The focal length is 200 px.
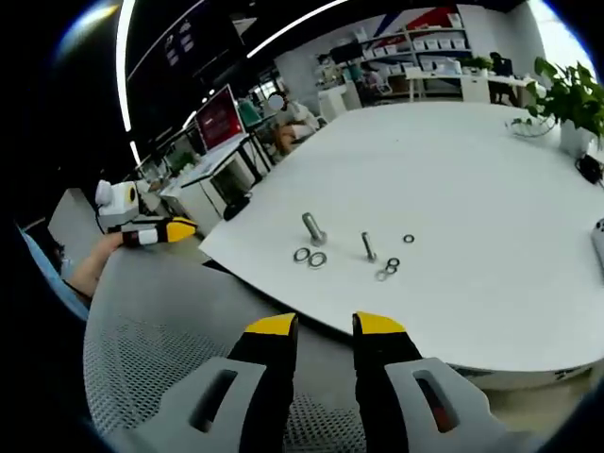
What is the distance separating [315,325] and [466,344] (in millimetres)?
217

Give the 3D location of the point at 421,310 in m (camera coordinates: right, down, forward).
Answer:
(0.138, 0.109, 0.222)

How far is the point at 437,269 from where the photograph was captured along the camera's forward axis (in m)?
0.251

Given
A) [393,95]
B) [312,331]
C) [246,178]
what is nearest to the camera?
[312,331]

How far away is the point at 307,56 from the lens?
3627 mm

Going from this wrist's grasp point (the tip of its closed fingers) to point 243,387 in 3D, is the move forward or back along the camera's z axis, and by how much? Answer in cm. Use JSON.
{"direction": "back", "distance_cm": 8.1}

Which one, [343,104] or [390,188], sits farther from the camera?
[343,104]

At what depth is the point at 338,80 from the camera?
3618 millimetres

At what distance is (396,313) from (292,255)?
230 millimetres

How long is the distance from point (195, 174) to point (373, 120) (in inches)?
33.56

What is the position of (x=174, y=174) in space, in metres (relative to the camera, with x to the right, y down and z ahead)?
(-3.075, -1.152, 3.427)

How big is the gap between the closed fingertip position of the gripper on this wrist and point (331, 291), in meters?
0.180

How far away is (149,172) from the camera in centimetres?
342.6

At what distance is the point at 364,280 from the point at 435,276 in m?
0.108

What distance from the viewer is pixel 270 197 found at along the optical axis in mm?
623

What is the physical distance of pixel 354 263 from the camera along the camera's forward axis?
32.2 centimetres

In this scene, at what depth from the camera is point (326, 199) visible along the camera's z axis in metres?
0.489

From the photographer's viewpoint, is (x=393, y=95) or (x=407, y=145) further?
(x=393, y=95)

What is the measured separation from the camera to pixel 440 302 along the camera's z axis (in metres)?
0.216

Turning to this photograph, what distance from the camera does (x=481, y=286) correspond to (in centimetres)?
19.8

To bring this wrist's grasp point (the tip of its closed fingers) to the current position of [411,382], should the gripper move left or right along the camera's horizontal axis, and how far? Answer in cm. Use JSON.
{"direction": "right", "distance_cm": 2.0}

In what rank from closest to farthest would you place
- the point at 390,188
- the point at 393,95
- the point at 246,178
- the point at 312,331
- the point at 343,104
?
the point at 312,331
the point at 390,188
the point at 246,178
the point at 343,104
the point at 393,95

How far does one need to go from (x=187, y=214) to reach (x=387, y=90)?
4.527 meters

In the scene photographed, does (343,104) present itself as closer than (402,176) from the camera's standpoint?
No

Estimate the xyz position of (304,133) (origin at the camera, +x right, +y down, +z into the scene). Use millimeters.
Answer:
(-145, -1141, 2248)

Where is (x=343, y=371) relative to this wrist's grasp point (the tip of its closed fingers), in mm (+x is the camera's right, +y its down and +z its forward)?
(23, 128, 78)

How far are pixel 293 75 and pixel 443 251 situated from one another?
18.266ft
